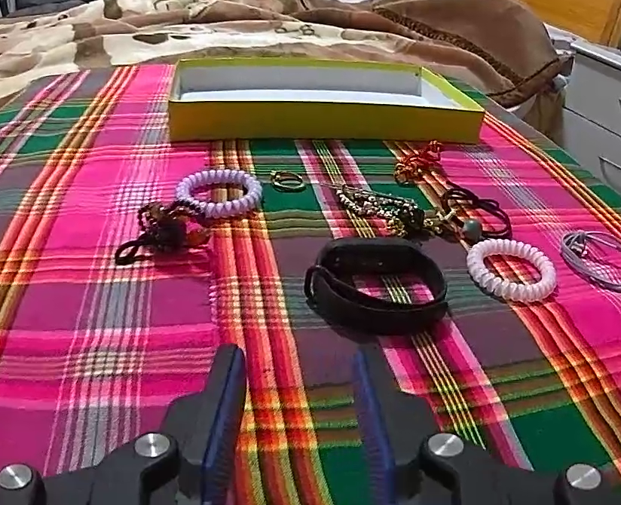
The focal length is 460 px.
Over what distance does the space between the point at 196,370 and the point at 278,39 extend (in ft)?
3.02

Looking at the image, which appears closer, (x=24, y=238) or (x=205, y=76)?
(x=24, y=238)

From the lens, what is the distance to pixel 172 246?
233mm

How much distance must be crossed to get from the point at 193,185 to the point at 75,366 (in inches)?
6.02

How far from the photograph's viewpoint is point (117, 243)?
24.0cm

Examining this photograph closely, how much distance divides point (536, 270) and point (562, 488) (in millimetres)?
210

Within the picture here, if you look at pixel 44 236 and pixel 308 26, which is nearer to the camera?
pixel 44 236

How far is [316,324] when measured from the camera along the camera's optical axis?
0.21m

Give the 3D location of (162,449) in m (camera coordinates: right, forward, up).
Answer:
(-0.027, 0.077, -0.037)

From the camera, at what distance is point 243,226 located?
10.39 inches

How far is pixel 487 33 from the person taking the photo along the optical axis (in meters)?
0.98

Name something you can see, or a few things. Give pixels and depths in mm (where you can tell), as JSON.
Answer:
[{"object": "white coil bracelet", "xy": [510, 270]}, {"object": "yellow tray", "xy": [324, 121], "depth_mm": 371}, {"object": "small ring", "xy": [288, 182]}, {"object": "lilac coil bracelet", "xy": [218, 193]}, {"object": "black wristband", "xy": [377, 287]}, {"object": "dark beaded charm", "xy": [166, 232], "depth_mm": 229}]

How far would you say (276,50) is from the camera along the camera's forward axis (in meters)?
0.88

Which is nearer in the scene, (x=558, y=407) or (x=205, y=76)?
(x=558, y=407)

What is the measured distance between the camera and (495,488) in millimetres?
67

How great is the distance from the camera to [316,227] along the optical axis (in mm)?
270

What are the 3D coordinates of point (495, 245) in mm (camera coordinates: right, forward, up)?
(109, 259, 4)

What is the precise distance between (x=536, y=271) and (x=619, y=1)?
1.33 metres
